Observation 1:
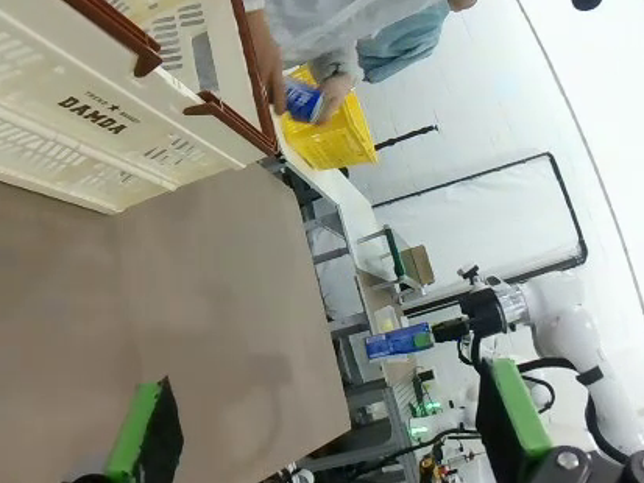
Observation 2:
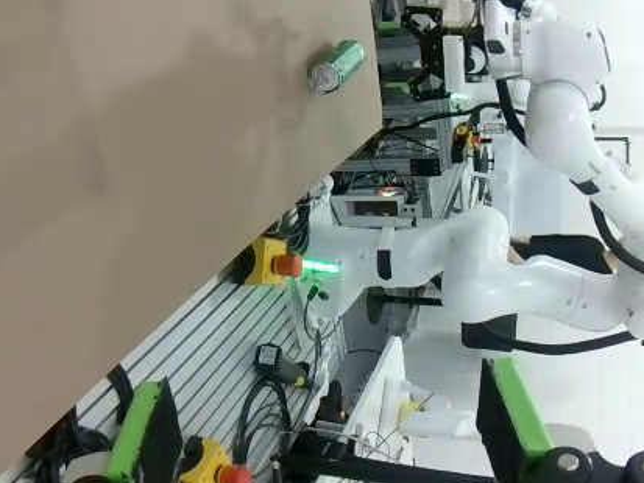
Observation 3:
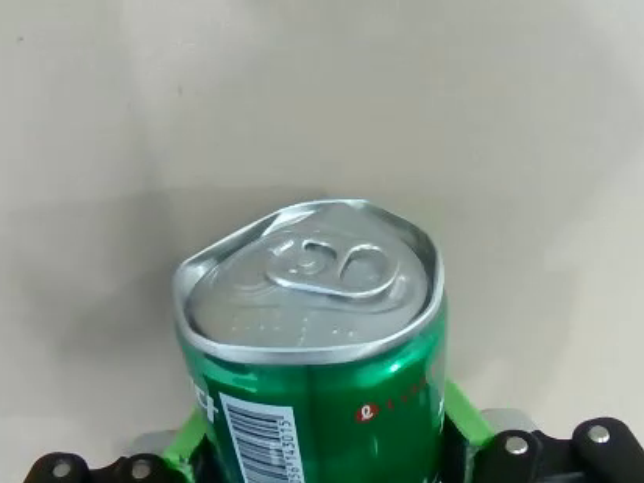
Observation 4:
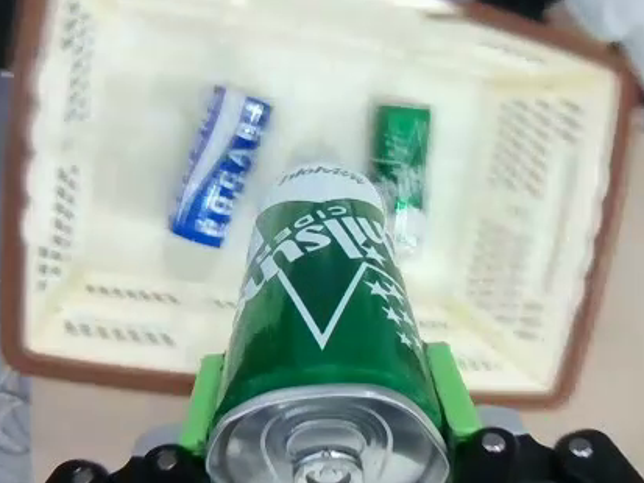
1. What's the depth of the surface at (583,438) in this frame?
approximately 10 centimetres
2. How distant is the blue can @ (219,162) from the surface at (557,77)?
approximately 27 centimetres
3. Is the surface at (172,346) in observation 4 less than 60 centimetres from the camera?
yes
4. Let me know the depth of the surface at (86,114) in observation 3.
approximately 11 centimetres
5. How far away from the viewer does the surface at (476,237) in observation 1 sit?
approximately 426 centimetres
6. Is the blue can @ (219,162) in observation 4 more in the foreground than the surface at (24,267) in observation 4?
no
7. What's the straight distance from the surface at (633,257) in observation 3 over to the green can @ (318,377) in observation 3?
approximately 11 centimetres
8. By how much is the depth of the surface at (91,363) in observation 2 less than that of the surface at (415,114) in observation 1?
405 centimetres
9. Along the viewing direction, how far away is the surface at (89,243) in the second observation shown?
approximately 44 centimetres
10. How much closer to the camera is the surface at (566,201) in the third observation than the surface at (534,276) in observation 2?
79 centimetres
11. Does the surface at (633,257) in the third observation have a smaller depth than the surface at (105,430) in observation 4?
yes
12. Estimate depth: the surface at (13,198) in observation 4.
approximately 27 centimetres
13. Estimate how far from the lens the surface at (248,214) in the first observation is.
approximately 104 centimetres
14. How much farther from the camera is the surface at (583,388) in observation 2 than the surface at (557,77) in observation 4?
270 centimetres
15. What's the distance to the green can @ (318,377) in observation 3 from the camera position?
approximately 9 centimetres
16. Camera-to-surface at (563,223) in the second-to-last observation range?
approximately 14 centimetres
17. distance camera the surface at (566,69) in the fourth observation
approximately 36 centimetres
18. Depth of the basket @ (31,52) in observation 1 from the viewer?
approximately 30 centimetres
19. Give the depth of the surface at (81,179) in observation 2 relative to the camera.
approximately 43 centimetres
